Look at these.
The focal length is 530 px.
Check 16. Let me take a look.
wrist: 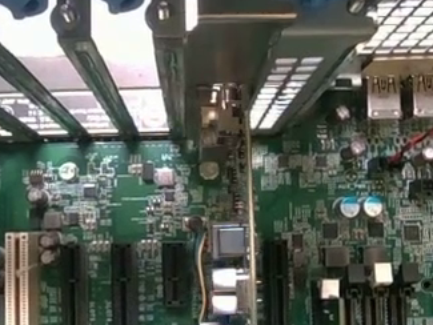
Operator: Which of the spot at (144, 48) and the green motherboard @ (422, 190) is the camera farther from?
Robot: The green motherboard @ (422, 190).
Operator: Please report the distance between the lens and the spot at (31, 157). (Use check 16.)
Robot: 217 mm.
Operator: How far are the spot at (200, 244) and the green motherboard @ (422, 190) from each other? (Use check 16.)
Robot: 93 mm.
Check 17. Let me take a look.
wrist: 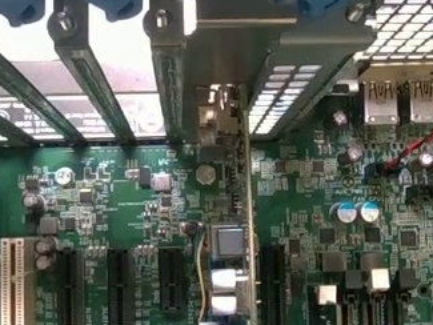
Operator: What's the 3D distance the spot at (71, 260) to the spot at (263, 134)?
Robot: 92 mm.
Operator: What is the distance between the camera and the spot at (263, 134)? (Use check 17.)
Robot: 209 mm.
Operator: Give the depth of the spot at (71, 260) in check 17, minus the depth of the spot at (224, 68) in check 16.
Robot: 69 mm.
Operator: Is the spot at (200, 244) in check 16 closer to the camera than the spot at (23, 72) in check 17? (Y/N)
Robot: N.
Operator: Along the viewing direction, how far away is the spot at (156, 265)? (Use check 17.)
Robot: 213 mm.
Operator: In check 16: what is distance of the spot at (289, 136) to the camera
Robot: 224 mm.
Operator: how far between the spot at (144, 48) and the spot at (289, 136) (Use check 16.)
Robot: 107 mm.
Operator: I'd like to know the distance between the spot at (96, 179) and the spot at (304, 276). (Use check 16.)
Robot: 95 mm.
